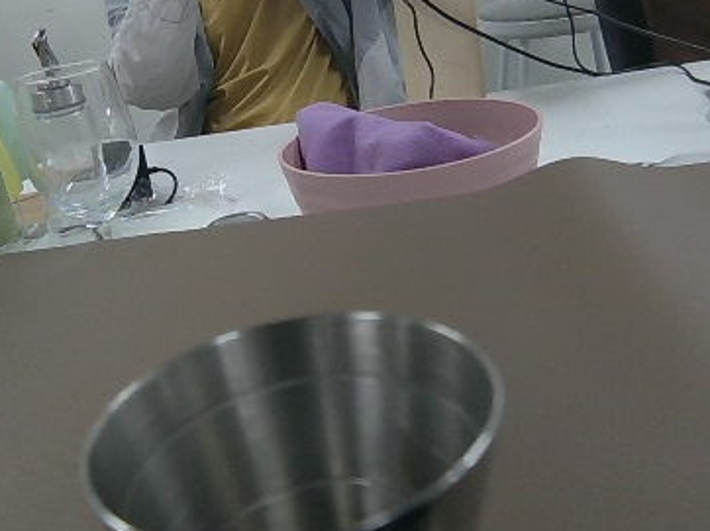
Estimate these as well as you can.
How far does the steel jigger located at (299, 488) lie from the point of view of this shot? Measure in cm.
12.9 cm
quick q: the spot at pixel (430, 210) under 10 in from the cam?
No
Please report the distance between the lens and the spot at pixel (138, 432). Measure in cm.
11.4 cm
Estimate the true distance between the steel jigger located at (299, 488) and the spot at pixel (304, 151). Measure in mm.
587 mm
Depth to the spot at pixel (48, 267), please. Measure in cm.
50.8 cm
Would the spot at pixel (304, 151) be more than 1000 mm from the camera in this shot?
No
